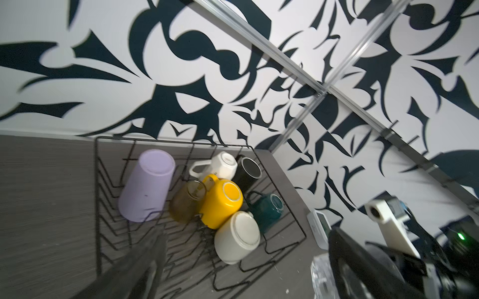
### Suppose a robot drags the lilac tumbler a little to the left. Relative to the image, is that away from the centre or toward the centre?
away from the centre

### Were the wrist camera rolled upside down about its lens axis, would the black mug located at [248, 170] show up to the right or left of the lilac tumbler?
left

